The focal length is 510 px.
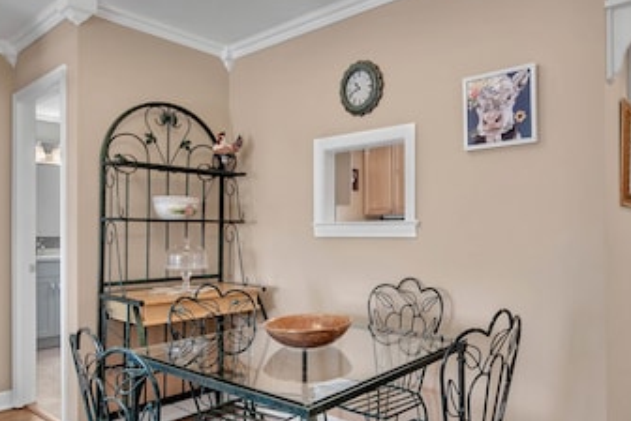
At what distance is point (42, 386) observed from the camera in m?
4.17

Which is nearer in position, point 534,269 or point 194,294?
point 534,269

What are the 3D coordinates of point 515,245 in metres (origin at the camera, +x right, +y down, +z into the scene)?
(0.90, 0.16, 2.18)

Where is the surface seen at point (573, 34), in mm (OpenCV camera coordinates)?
(1084, -731, 2041)

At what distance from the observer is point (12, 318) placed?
12.2 ft

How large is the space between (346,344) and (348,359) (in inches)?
7.6

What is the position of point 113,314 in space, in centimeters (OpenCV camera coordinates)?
(-113, 60, 300)

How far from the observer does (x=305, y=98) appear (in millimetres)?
3195

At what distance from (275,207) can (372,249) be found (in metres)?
0.85

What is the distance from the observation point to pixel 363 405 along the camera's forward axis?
2.54m

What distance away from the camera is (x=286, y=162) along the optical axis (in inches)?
130

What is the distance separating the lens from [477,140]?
7.57ft

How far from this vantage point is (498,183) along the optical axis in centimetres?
225

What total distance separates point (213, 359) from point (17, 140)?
269cm

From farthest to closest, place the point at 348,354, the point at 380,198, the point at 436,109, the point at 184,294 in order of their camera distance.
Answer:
the point at 380,198
the point at 184,294
the point at 436,109
the point at 348,354

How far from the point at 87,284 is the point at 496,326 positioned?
2266mm

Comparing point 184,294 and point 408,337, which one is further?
point 184,294

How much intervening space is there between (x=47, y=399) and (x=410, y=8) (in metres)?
3.63

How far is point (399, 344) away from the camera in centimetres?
207

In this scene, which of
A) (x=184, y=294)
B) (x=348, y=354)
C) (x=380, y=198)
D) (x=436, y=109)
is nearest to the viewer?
(x=348, y=354)

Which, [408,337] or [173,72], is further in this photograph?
[173,72]

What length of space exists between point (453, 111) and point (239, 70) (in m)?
1.82

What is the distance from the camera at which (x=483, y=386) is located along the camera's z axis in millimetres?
2267
